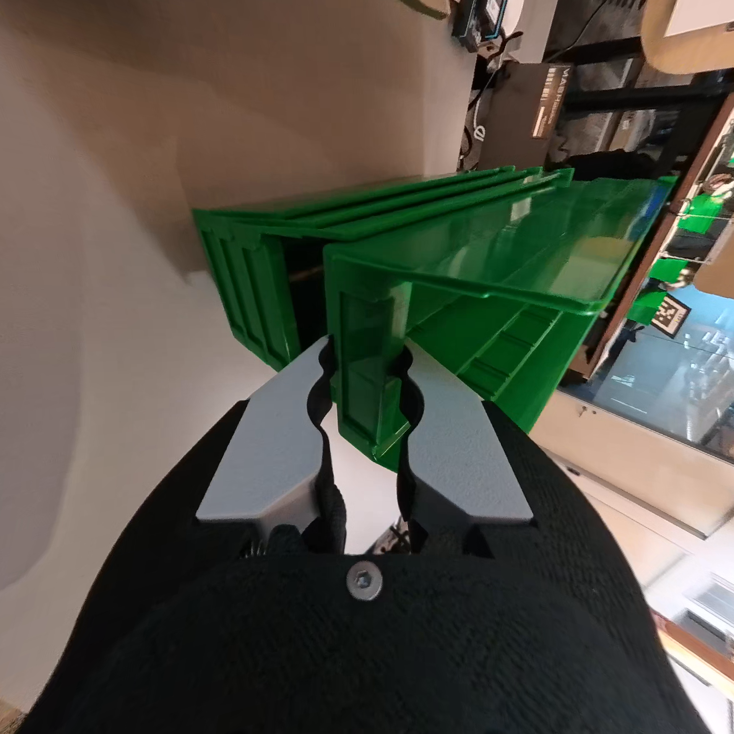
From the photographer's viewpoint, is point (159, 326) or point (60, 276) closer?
point (60, 276)

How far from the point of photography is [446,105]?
34.7cm

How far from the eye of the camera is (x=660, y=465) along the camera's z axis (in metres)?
3.386

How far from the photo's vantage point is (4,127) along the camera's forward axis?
0.148 m

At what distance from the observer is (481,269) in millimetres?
95

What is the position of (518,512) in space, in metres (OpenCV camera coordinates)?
(0.032, 0.030, 0.064)

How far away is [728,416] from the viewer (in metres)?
2.896

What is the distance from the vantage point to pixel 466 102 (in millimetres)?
368

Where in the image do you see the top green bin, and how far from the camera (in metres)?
(496,277), 0.090 metres

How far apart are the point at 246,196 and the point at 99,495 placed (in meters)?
0.268

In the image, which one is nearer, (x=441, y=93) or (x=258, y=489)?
(x=258, y=489)

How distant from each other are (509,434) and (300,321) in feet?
0.624

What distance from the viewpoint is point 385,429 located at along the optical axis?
0.469 ft

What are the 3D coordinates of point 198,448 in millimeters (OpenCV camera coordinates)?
(-43, 21, 79)

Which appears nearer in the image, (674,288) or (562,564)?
(562,564)

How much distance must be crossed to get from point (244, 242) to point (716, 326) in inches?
161.21

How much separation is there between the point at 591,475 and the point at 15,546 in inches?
198.91

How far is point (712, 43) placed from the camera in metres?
0.262
